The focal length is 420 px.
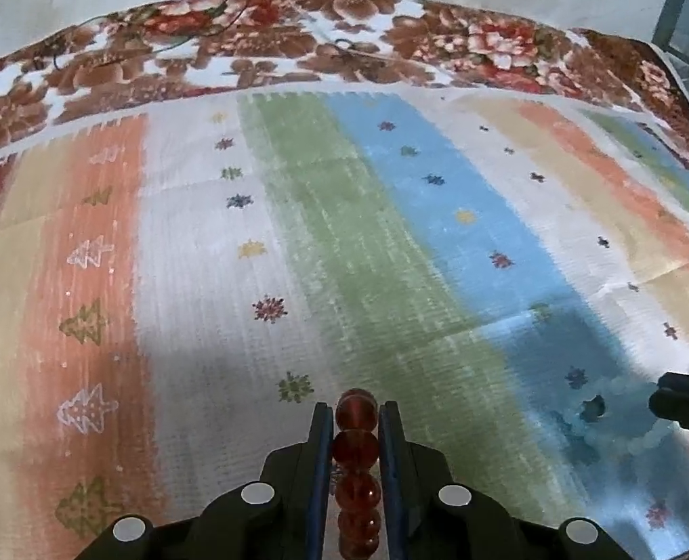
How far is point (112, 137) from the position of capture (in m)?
0.42

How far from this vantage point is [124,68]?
0.56 metres

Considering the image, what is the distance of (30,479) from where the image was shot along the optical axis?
0.558ft

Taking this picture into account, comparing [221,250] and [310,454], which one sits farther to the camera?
[221,250]

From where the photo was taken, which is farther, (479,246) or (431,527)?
(479,246)

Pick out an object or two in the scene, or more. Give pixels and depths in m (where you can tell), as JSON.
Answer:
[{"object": "blue bracelet", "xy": [610, 418]}, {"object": "striped cloth", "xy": [414, 247], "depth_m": 0.334}, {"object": "red bead bracelet", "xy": [358, 478]}]

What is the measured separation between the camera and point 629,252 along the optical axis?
1.222ft

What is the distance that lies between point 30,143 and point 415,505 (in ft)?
1.99

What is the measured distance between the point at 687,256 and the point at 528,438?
38.2 centimetres

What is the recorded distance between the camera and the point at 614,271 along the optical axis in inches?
13.61

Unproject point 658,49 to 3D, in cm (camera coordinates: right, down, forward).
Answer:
(97.3, -76.3, 88.0)

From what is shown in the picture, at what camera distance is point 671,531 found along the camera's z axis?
0.574 feet

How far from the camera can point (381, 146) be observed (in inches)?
17.45

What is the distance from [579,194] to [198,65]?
585 millimetres

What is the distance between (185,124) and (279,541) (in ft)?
1.58

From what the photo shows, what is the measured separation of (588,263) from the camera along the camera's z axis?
0.35 m

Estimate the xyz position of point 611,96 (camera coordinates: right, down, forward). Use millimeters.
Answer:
(652, -473, 805)
